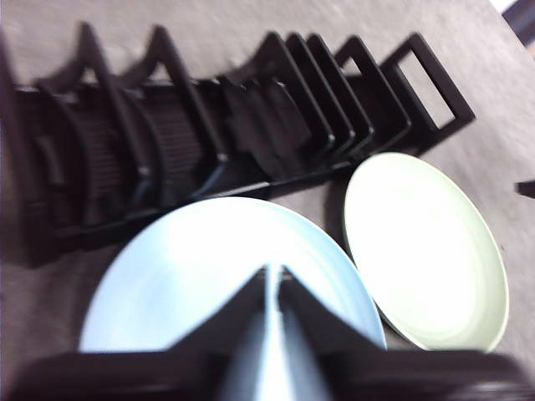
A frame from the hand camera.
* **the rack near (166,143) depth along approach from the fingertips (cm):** 15
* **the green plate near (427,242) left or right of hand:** right
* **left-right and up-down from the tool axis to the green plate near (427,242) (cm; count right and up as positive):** (16, -11)
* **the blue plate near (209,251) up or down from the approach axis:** down
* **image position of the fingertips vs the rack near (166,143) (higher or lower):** lower
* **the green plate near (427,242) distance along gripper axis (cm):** 24
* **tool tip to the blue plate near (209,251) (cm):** 15
